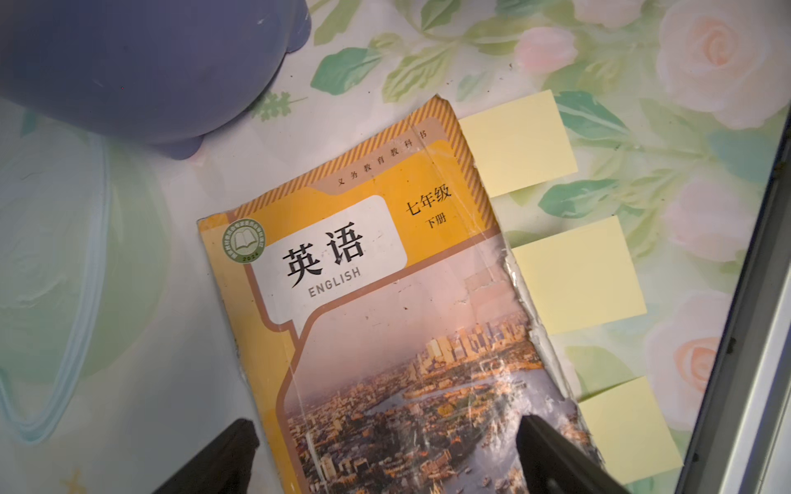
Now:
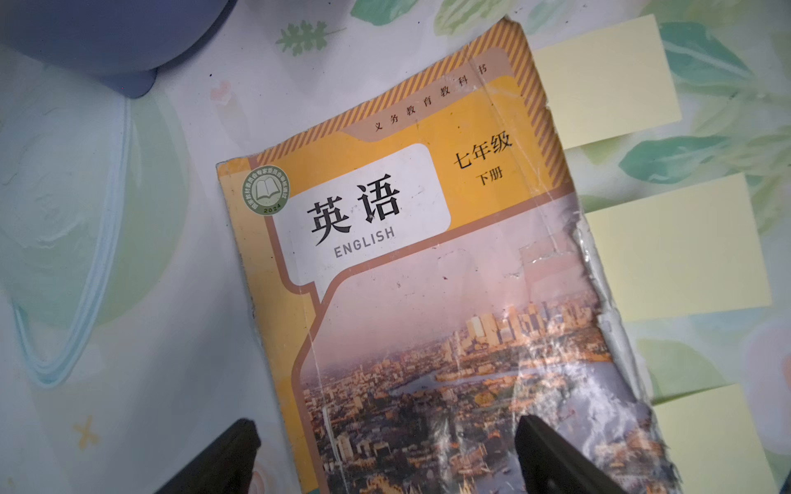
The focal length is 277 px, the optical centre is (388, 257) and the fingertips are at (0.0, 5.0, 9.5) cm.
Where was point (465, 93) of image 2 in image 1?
[410, 153]
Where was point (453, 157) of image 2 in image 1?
[405, 206]
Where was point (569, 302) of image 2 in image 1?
[507, 321]
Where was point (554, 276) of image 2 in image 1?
[493, 300]
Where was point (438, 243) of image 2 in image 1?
[398, 279]
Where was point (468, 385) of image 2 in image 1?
[431, 399]
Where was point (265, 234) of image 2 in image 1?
[245, 280]
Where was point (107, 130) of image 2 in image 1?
[88, 192]
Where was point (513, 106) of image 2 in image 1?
[449, 164]
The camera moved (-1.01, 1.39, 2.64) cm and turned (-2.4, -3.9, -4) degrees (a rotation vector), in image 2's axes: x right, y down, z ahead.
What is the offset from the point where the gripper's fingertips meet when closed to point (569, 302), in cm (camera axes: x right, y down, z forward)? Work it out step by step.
Same point in image 1: (507, 321)
Lens distortion: small
Corrected for the turn = (507, 321) rotated by (2.4, 3.9, 4) degrees = (524, 320)
Disparity in x = 524 − 569 = -45 px
Pixels from centre = 524 − 388 = 136 px
Depth = (focal length × move right − pixels from centre × move ahead) / disparity = (277 × (-1.01) − 136 × 2.64) / (-45) = (-279.77 − 359.04) / (-45) = -638.81 / (-45) = 14.2 cm
Right of the camera ≈ 9.3 cm
Down from the camera ≈ 2.1 cm
Offset = (right, down, depth) − fingertips = (9.3, 2.1, 14.2) − (0.0, 5.0, 9.5) = (9.3, -2.9, 4.7) cm
If I closed now, would that point be between the fingertips? no
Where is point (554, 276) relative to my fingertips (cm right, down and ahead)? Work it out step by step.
Same point in image 1: (493, 300)
Lens distortion: small
Corrected for the turn = (493, 300) rotated by (2.4, 3.9, 4) degrees = (511, 297)
Disparity in x = 511 − 554 = -43 px
Pixels from centre = 511 − 388 = 123 px
Depth = (focal length × move right − pixels from centre × move ahead) / disparity = (277 × (-1.01) − 123 × 2.64) / (-43) = (-279.77 − 324.72) / (-43) = -604.49 / (-43) = 14.1 cm
Right of the camera = (x − centre x) × depth / focal length = (554 − 388) × 14.1 / 277 = 8.4 cm
Down from the camera = (y − centre y) × depth / focal length = (276 − 257) × 14.1 / 277 = 1.0 cm
Offset = (right, down, depth) − fingertips = (8.4, 1.0, 14.1) − (0.0, 5.0, 9.5) = (8.4, -4.0, 4.6) cm
If I closed now, would that point be between the fingertips? no
